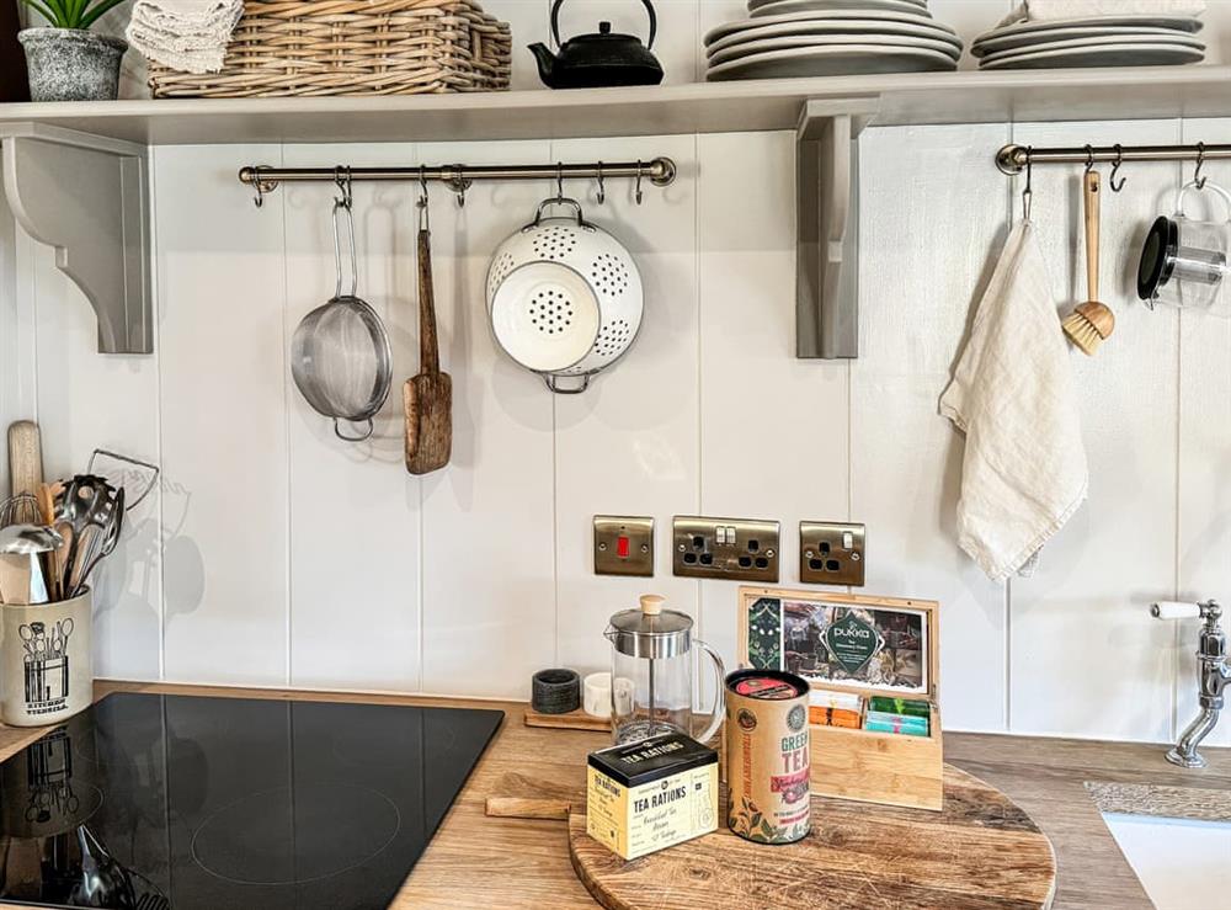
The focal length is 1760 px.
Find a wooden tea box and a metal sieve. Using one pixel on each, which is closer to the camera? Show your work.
Wooden tea box: at (864, 671), depth ≈ 208.4 cm
Metal sieve: at (342, 347), depth ≈ 230.8 cm
Comparison: 208.4 < 230.8
Closer: wooden tea box
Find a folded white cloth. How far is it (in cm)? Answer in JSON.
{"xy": [1017, 416], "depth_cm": 215.5}
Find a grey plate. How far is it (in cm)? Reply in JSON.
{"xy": [838, 28], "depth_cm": 198.7}
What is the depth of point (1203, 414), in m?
2.20
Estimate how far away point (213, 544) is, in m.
2.43
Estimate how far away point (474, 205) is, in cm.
232.6
